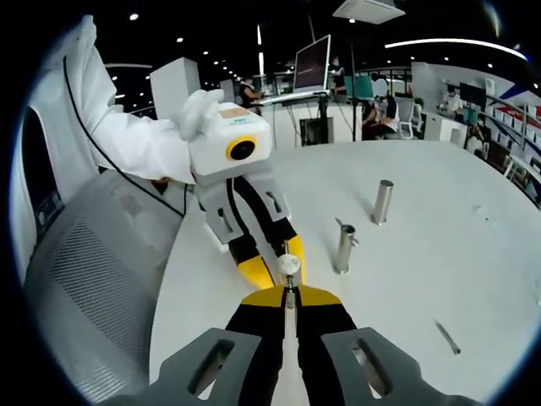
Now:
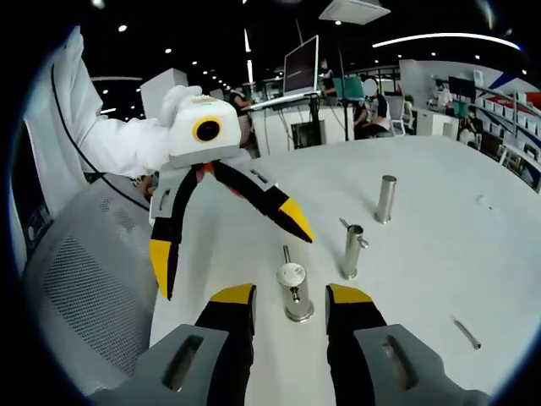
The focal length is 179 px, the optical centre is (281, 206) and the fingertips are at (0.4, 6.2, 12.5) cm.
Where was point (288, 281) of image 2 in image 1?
[285, 269]
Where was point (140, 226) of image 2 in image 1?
[146, 212]
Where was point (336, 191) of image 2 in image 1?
[337, 191]
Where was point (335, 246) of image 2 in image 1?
[329, 242]
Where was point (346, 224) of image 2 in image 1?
[340, 223]
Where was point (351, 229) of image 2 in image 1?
[344, 228]
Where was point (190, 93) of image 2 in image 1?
[214, 99]
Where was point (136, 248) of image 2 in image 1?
[142, 234]
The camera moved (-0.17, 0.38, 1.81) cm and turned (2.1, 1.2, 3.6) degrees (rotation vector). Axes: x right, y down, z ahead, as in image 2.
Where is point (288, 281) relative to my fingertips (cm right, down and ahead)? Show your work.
Same point in image 1: (285, 269)
Lens distortion: small
With the camera's turn undone = (285, 269) rotated by (-2.1, -1.2, -3.6) degrees = (285, 276)
Parallax in y = 276 - 281 = -5 px, too small to triangulate
Depth ~ 10.5 cm
Right of the camera ~ 0.4 cm
Down from the camera ~ 4.7 cm
Offset = (right, down, depth) - fingertips = (0.4, 4.7, 10.5) - (0.4, 6.2, 12.5) = (0.0, -1.5, -2.0) cm
Between the fingers? maybe
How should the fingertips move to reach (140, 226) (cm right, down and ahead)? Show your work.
Same point in image 1: (146, 212)
Lens distortion: too large to triangulate
Depth ~ 22.4 cm
Right of the camera ~ -23.1 cm
Down from the camera ~ 3.2 cm
Offset = (right, down, depth) - fingertips = (-23.1, 3.2, 22.4) - (0.4, 6.2, 12.5) = (-23.5, -3.0, 9.9) cm
Between the fingers? no
